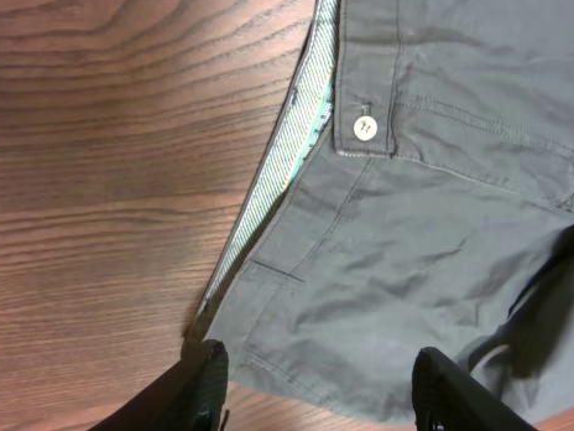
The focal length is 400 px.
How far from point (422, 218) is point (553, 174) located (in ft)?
0.380

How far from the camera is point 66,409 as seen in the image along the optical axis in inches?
12.41

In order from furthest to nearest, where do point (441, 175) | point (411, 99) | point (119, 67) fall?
point (441, 175) > point (411, 99) > point (119, 67)

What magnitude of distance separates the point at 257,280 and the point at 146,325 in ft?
0.281

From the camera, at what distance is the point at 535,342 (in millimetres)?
321

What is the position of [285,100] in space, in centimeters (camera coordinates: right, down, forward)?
(-0.1, -7.2, 25.3)

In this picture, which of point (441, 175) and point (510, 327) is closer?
point (441, 175)

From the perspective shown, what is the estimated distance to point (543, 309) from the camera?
1.058 ft

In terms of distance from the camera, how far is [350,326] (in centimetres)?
32.6

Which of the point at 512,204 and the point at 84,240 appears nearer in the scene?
the point at 84,240

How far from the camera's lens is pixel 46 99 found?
0.772 feet

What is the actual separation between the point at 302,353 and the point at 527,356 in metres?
0.193

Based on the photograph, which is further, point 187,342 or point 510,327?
point 510,327

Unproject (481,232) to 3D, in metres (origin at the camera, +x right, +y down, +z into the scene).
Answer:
(0.155, 0.013, 0.307)

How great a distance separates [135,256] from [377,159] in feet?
0.581

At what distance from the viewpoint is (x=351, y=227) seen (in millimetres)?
293

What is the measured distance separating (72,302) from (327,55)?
9.22 inches

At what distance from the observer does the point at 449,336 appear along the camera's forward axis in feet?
1.119

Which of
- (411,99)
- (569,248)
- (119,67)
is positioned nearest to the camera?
(119,67)

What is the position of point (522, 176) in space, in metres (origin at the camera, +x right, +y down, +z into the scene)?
(0.183, -0.030, 0.296)

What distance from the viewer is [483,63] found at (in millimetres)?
262

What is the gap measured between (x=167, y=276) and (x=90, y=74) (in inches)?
5.29

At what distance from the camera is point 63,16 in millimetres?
222
